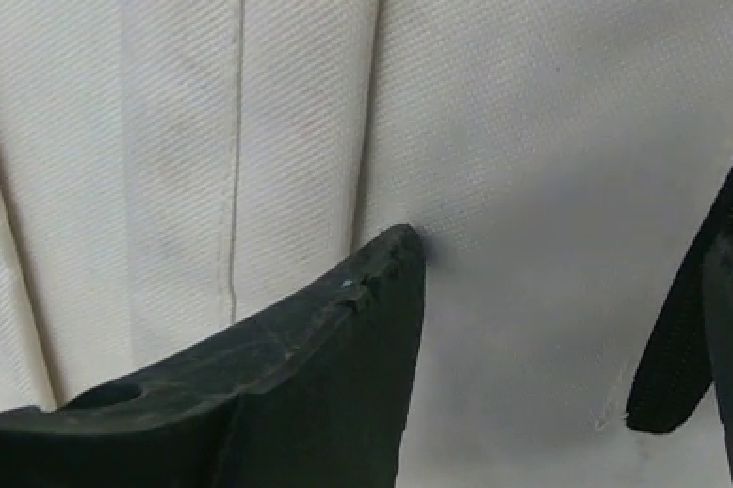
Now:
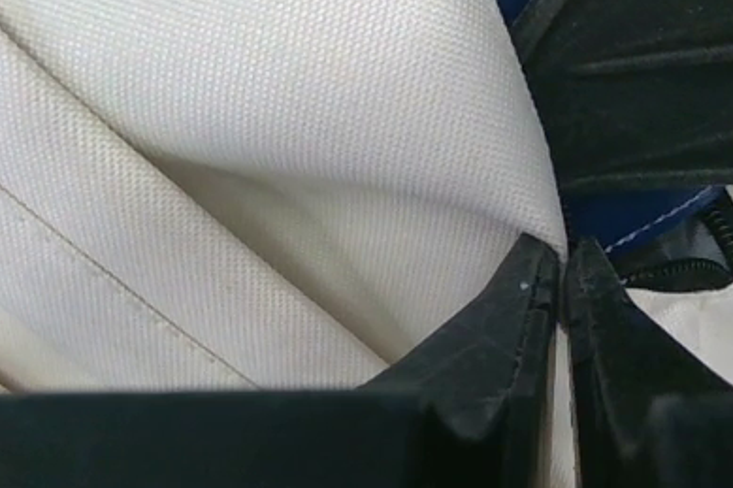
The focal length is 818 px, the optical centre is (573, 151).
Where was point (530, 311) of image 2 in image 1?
on the gripper
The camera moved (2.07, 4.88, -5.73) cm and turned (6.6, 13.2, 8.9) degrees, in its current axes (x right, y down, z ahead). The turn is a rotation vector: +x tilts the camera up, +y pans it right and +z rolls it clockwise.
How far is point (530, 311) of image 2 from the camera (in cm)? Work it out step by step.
In image 1: it moves with the camera, so can't triangulate
Estimated depth ≈ 10.1 cm
